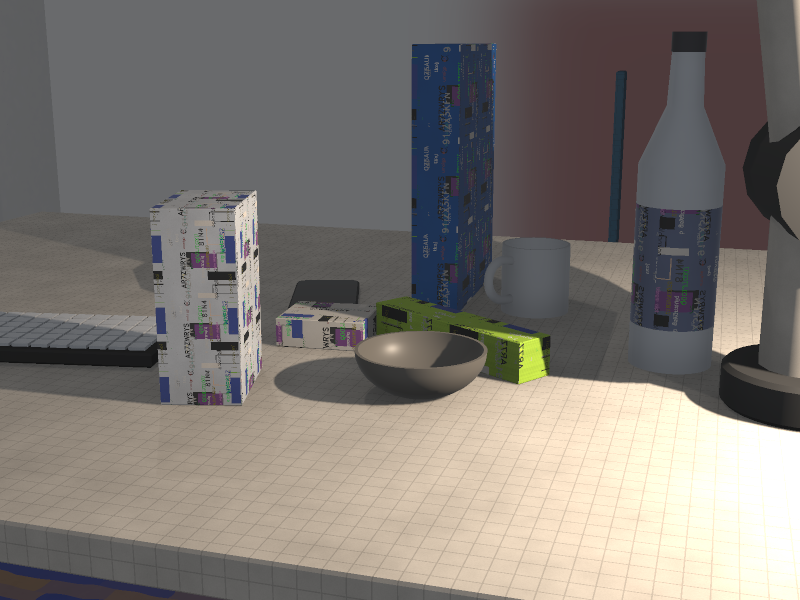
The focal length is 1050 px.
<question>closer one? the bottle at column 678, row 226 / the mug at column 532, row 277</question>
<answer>the bottle</answer>
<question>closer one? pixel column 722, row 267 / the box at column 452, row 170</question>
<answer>the box at column 452, row 170</answer>
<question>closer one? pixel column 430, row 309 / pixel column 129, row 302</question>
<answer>pixel column 430, row 309</answer>
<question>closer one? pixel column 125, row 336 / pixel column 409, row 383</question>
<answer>pixel column 409, row 383</answer>
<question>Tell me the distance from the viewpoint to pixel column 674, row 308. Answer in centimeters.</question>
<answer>94.1 centimetres</answer>
